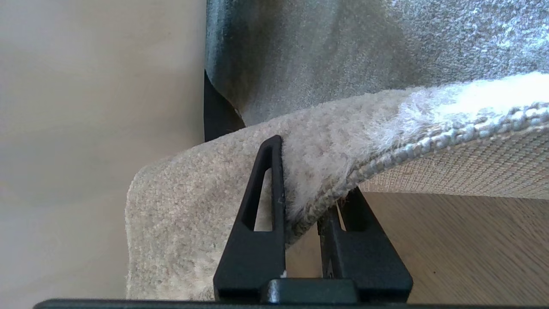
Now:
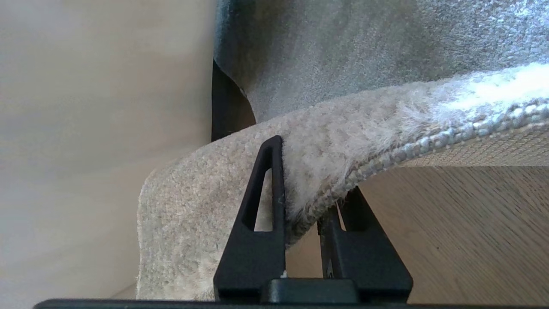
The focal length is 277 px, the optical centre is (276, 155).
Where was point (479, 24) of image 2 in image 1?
[464, 53]
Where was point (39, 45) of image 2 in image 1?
[26, 79]
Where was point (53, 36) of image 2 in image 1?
[41, 71]
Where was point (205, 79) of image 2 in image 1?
[196, 105]
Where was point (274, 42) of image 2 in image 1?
[267, 65]
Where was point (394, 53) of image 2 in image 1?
[383, 78]
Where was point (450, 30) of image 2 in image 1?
[436, 58]
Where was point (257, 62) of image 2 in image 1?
[251, 83]
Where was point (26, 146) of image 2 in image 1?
[12, 177]
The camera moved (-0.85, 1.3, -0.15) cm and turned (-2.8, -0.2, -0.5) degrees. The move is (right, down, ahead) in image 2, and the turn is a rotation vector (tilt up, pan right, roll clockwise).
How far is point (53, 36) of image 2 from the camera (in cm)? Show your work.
Same point in image 1: (41, 71)
Lens distortion: small
Without the rotation = (41, 71) rotated by (2.8, 0.2, 0.5) degrees = (40, 54)
Parallax in y = 54 - 36 = 18 px
Pixels from centre = 54 - 155 = -101 px
Depth = (focal length * move down - pixels from centre * move ahead) / parallax = (277 * 1.3 - (-101) * (-0.15)) / 18 = (360.1 - 15.15) / 18 = 344.95 / 18 = 19.2 cm
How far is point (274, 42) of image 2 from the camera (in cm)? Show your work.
Same point in image 1: (267, 65)
Lens distortion: small
Without the rotation = (267, 65) rotated by (2.8, 0.2, 0.5) degrees = (269, 50)
Parallax in y = 50 - 42 = 8 px, too small to triangulate
Depth by eye ~ 43.5 cm
